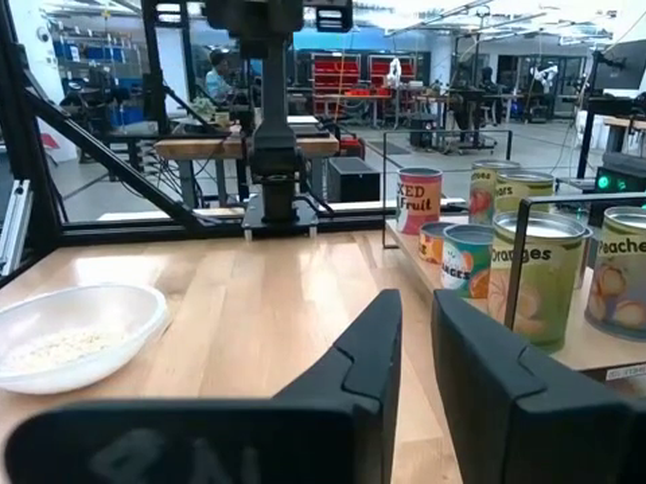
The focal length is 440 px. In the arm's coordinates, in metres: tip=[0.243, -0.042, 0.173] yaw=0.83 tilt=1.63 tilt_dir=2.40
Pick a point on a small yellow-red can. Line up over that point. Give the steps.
Small yellow-red can: at (431, 239)
Where the gripper would land: below the image
Gap right in the image ~ 0.052 m
Gap up in the image ~ 0.391 m
Image right, in the arm's axes = (cos(yaw), sin(yaw)) = (cos(0.83), sin(0.83)) = (0.675, 0.738)
Image up, in the arm's axes = (-sin(yaw), cos(yaw)) = (-0.738, 0.675)
Move = gap right * image right + gap up * image up = 0.052 * (0.675, 0.738) + 0.391 * (-0.738, 0.675) = (-0.253, 0.302) m
New position = tip + move = (0.243, -0.042) + (-0.253, 0.302) = (-0.010, 0.260) m
Length of the move = sqrt((-0.253)**2 + 0.302**2) = 0.394 m
Lined up to begin with (within 0.02 m)? 0.394 >= 0.02, so no
